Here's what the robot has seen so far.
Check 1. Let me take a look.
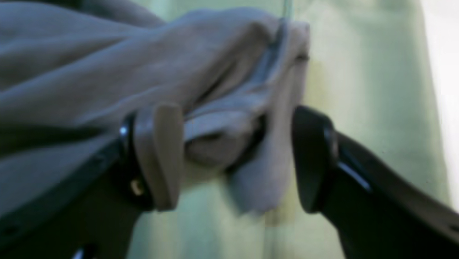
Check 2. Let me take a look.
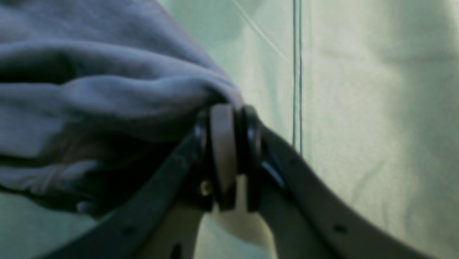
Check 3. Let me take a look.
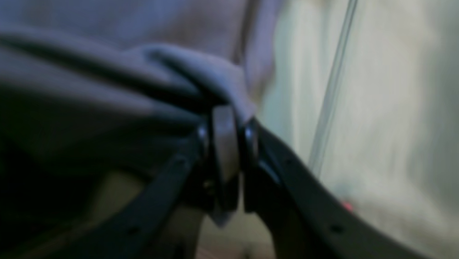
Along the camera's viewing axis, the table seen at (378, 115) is 9 in out.
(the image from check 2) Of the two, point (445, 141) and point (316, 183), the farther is point (445, 141).
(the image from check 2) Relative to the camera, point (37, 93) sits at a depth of 6 in.
